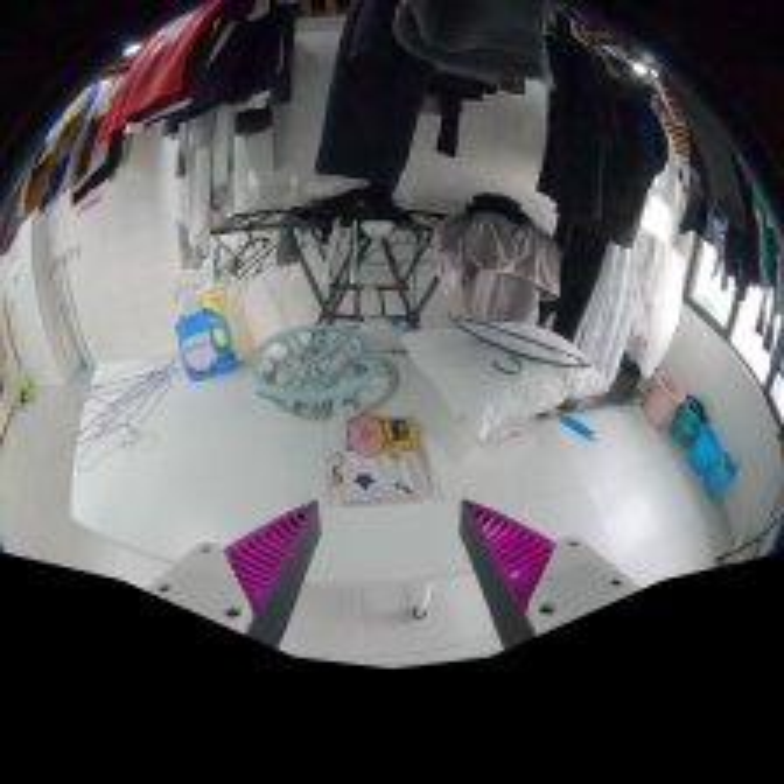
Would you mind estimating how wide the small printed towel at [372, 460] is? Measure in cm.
16 cm
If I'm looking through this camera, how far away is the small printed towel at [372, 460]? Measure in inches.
I'd estimate 22 in.
